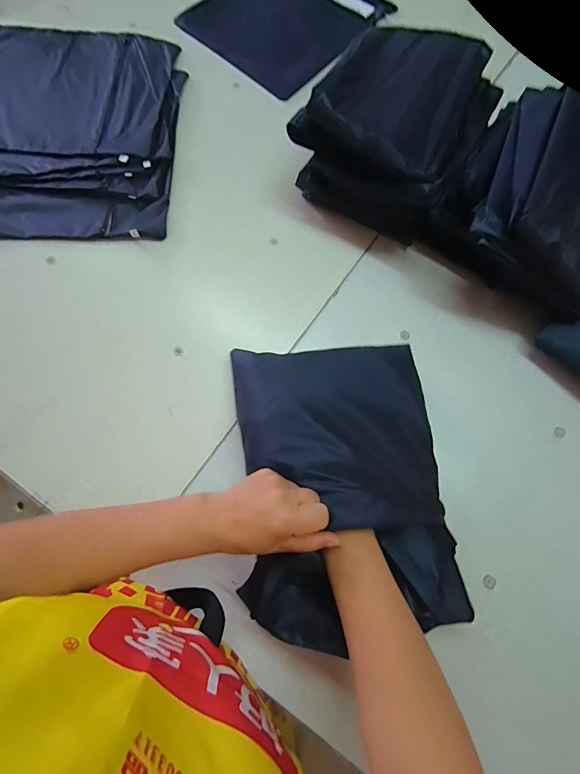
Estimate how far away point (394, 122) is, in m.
0.449
